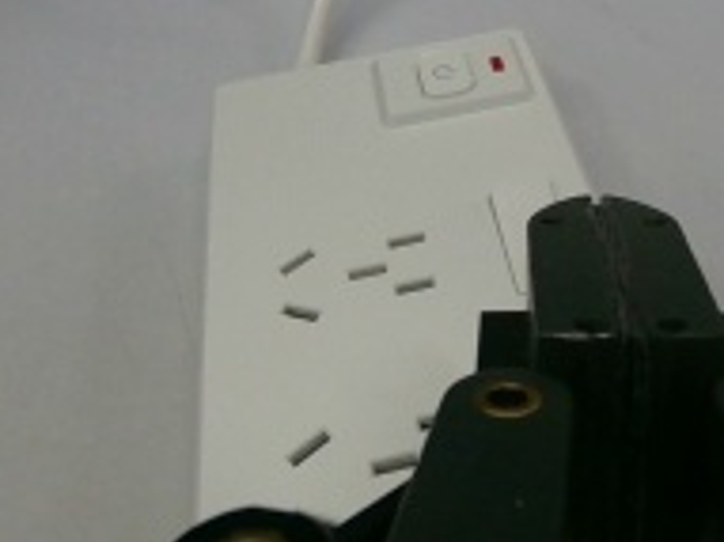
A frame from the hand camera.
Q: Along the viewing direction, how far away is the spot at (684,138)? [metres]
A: Approx. 0.212 metres.
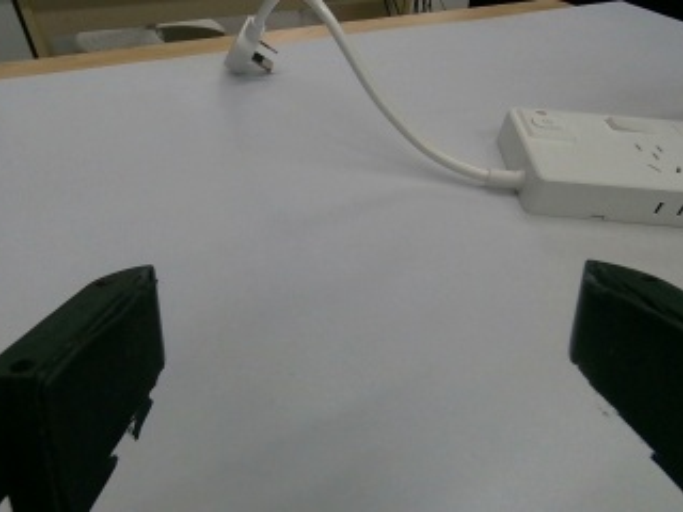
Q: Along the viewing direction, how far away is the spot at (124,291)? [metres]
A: Approx. 0.077 metres.
